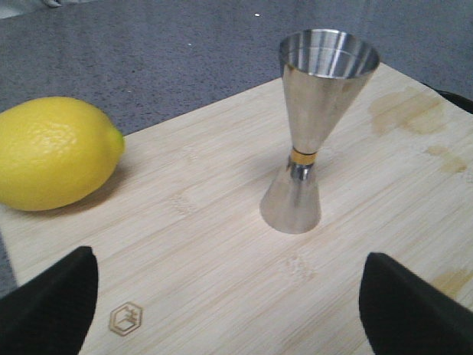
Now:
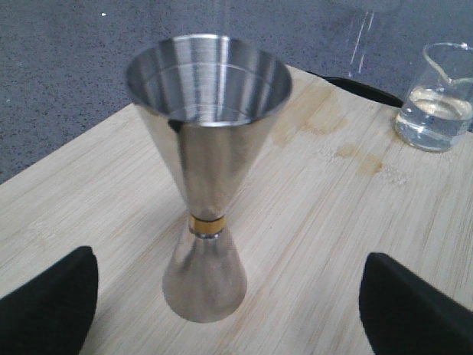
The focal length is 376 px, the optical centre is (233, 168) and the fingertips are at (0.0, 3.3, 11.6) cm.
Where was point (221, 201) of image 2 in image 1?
[316, 137]
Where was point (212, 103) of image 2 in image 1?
[323, 73]
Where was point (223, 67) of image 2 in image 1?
[338, 52]
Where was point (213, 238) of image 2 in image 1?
[303, 168]
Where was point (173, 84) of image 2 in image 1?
[304, 59]
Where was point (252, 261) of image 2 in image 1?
[328, 206]
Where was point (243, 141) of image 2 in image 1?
[338, 90]
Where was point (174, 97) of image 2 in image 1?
[303, 67]
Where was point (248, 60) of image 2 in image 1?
[354, 48]
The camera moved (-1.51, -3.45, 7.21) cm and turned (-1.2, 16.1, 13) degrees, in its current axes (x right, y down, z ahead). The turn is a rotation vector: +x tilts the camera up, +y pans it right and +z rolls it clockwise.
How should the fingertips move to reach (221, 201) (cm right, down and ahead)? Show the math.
In image 1: (316, 137)
Lens distortion: small
Without the rotation = (316, 137) rotated by (1.2, -16.1, -13) degrees = (200, 124)
Parallax in y = 124 - 201 = -77 px
Pixels from centre = 124 - 168 = -44 px
Depth = (focal length × move down - pixels from centre × move ahead) / parallax = (376 × (-3.45) - (-44) × 7.21) / (-77) = (-1297.2 - (-317.24)) / (-77) = -979.96 / (-77) = 12.7 cm
Right of the camera = (x - centre x) × depth / focal length = (221 - 233) × 12.7 / 376 = -0.4 cm
Down from the camera = (y - centre y) × depth / focal length = (201 - 168) × 12.7 / 376 = 1.1 cm
Offset = (right, down, depth) - fingertips = (-0.4, 1.1, 12.7) - (0.0, 3.3, 11.6) = (-0.4, -2.2, 1.1) cm
Would the fingertips close on that exact spot? no
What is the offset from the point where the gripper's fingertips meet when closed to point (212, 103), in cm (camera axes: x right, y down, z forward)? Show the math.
In image 1: (323, 73)
Lens distortion: small
Without the rotation = (323, 73) rotated by (1.2, -16.1, -13) degrees = (193, 61)
Parallax in y = 61 - 103 = -42 px
Pixels from centre = 61 - 168 = -107 px
Depth = (focal length × move down - pixels from centre × move ahead) / parallax = (376 × (-3.45) - (-107) × 7.21) / (-42) = (-1297.2 - (-771.47)) / (-42) = -525.73 / (-42) = 12.5 cm
Right of the camera = (x - centre x) × depth / focal length = (212 - 233) × 12.5 / 376 = -0.7 cm
Down from the camera = (y - centre y) × depth / focal length = (103 - 168) × 12.5 / 376 = -2.2 cm
Offset = (right, down, depth) - fingertips = (-0.7, -2.2, 12.5) - (0.0, 3.3, 11.6) = (-0.7, -5.5, 0.9) cm
Would the fingertips close on that exact spot? no
